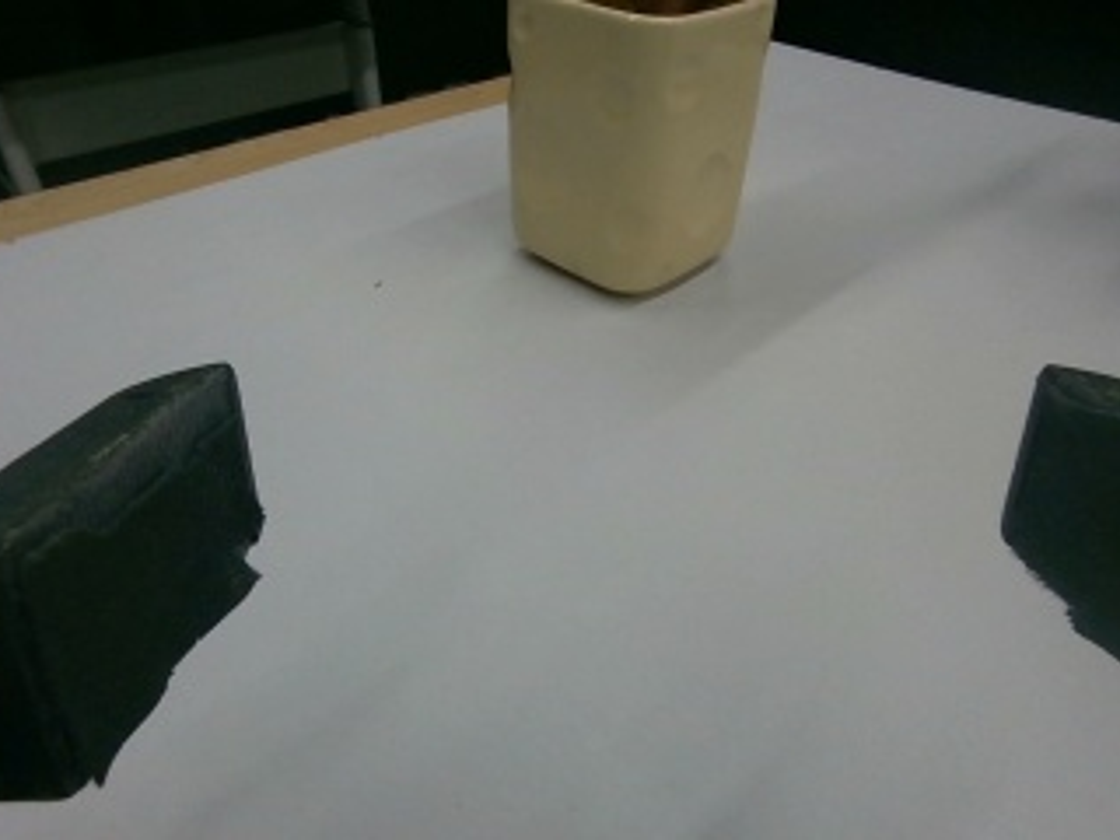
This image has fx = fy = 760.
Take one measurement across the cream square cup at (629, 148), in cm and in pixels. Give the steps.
Real size: about 9.8 cm
Endpoints: (512, 148), (750, 148)
Apparent size = 750 - 512 = 238 px
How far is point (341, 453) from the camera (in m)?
0.25
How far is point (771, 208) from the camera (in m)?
0.40
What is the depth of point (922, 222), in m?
0.40
